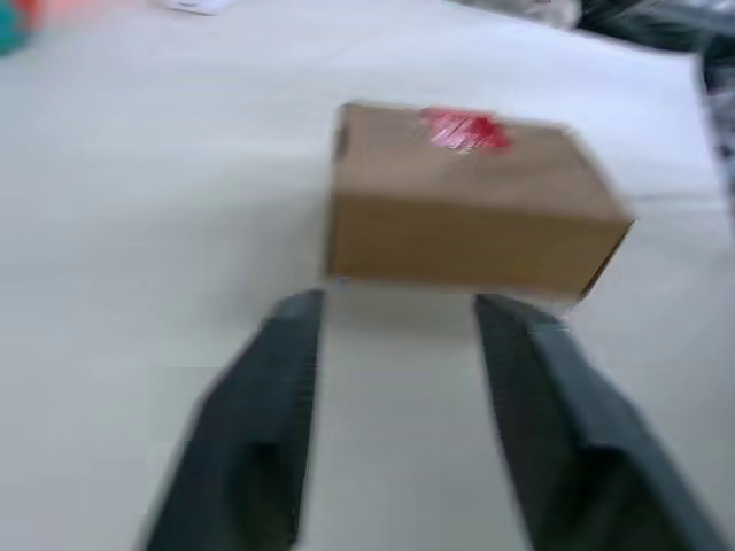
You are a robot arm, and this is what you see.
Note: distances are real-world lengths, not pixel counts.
So how far is pixel (x=466, y=168) from pixel (x=463, y=132)?
Answer: 0.041 m
Need depth of pixel (x=463, y=132) from the camera.
Answer: 0.278 m
distance pixel (x=561, y=147) and pixel (x=316, y=346)
Answer: 0.253 m
Say the depth of pixel (x=561, y=147).
Answer: 0.277 m
Quick check: how far is pixel (x=349, y=173) from pixel (x=618, y=400)?
Answer: 0.187 m
what is distance of pixel (x=466, y=168) to the camera
Answer: 0.250 m
